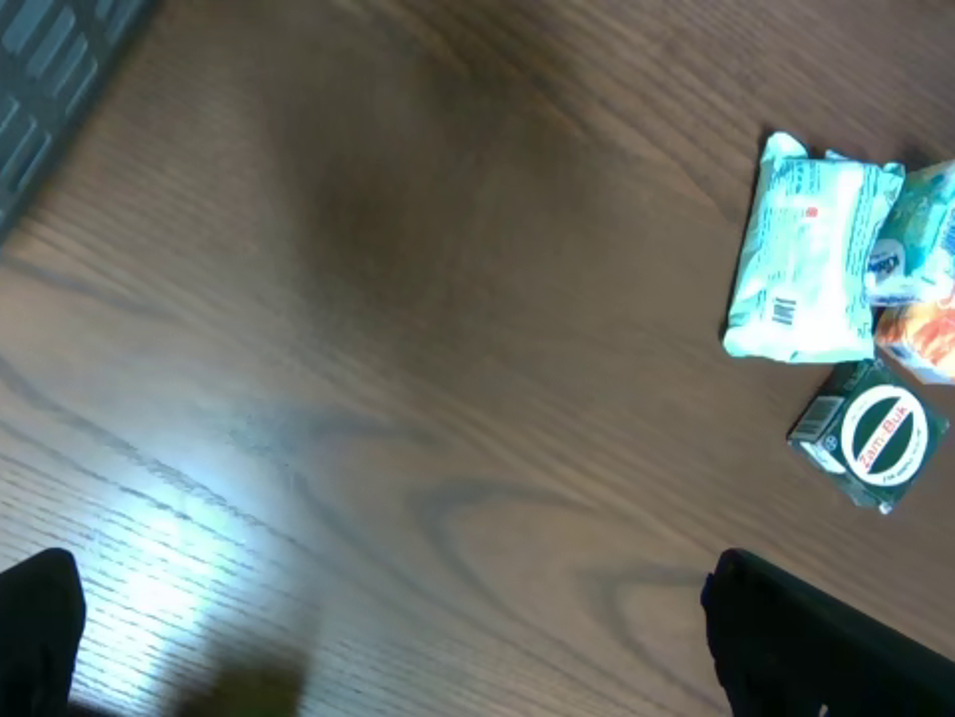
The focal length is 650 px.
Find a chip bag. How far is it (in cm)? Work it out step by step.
Pixel: (802, 321)
Edge pixels: (795, 361), (835, 158)
Apparent size = √((835 − 795)² + (361 − 158)²) = 207 px
Physical size ≈ 11.0 cm
Depth = focal length × physical size ÷ apparent size = 650 × 11.0 ÷ 207 = 34.5 cm
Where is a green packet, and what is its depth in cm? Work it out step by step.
Pixel: (868, 431)
Edge pixels: (820, 390), (917, 475)
Apparent size = √((917 − 820)² + (475 − 390)²) = 129 px
Physical size ≈ 6.9 cm
Depth = focal length × physical size ÷ apparent size = 650 × 6.9 ÷ 129 = 34.8 cm
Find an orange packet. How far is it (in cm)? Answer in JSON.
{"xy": [934, 335], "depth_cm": 35.5}
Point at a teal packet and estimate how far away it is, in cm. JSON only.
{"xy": [944, 202], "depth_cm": 33.1}
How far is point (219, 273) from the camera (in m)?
0.324
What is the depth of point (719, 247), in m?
0.364
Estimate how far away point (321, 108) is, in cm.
33.0
